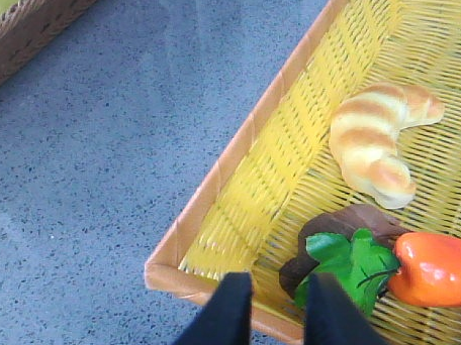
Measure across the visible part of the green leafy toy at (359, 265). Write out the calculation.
Actual size: about 4.5 cm
Edges: (320, 233), (384, 285)
Size in the image = sqrt((384 - 320)^2 + (285 - 233)^2) = 82 px
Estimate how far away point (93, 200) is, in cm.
35.5
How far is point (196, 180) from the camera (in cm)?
36.5
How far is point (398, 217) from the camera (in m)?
0.338
